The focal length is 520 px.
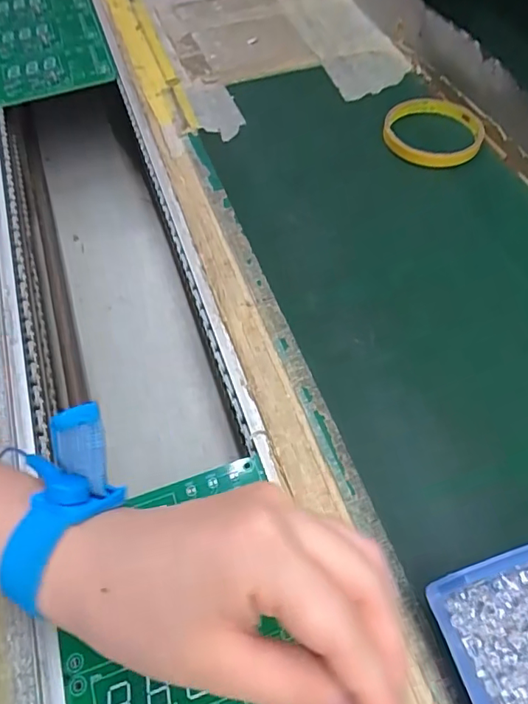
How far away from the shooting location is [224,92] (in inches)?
19.67

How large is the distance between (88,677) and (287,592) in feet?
0.531

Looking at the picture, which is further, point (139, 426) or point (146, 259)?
point (146, 259)

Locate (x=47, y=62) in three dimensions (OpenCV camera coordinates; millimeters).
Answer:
(-248, -332, 595)

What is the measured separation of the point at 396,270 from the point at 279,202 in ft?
0.387

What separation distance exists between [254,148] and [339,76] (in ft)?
0.420

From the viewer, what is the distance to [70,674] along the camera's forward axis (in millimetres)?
256

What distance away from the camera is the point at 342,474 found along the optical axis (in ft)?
0.953

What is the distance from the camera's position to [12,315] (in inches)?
14.93

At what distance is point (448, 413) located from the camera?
322 millimetres

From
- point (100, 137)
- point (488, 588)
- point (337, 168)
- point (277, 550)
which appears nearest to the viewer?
point (277, 550)

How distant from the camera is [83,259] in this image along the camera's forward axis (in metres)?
0.572

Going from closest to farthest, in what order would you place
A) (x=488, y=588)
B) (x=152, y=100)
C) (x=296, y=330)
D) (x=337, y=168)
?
(x=488, y=588), (x=296, y=330), (x=337, y=168), (x=152, y=100)

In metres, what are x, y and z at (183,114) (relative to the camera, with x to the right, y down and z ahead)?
(-0.073, -0.218, 0.476)

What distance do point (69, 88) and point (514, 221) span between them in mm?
474

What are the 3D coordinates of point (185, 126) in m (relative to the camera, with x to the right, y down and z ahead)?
(-0.071, -0.203, 0.468)

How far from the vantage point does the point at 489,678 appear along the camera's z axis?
22.7cm

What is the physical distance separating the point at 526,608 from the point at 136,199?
0.562 meters

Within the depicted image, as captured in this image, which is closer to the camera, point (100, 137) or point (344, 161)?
point (344, 161)

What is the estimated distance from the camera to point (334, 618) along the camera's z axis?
0.159m

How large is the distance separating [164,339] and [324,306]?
0.634 ft

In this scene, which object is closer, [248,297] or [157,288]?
[248,297]

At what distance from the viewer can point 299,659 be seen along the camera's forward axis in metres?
0.173
